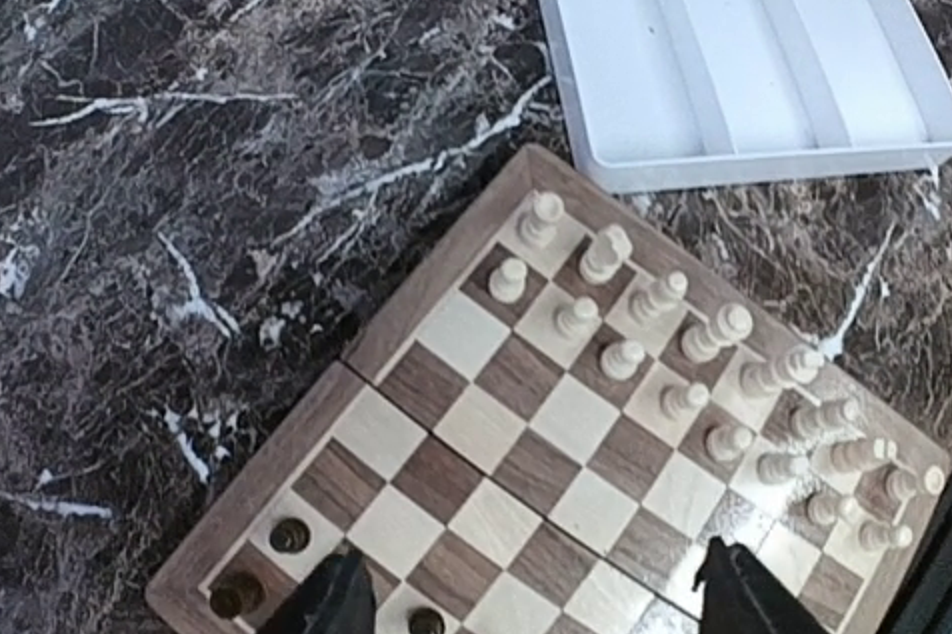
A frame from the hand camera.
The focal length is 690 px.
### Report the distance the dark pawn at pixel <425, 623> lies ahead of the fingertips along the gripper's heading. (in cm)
9.7 centimetres

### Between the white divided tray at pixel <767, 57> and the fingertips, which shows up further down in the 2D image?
The fingertips

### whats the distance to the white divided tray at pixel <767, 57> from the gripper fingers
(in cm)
39.3 centimetres

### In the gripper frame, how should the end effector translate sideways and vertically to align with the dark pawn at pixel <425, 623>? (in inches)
Left: 1.7 inches, down: 6.5 inches

